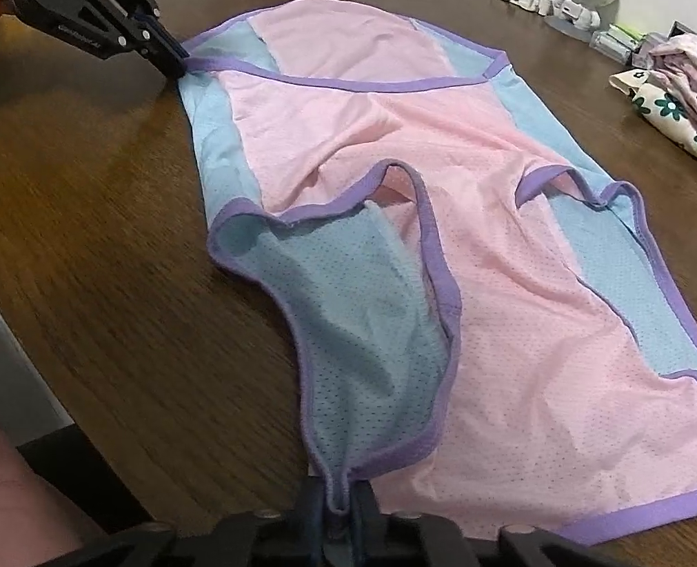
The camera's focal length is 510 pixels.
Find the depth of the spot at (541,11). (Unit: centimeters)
66.1
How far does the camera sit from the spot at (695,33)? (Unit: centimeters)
52.5
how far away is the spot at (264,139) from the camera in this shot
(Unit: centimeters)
29.6
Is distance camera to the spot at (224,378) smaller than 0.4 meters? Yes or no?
yes
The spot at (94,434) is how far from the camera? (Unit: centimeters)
16.6
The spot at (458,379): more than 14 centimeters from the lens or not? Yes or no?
yes
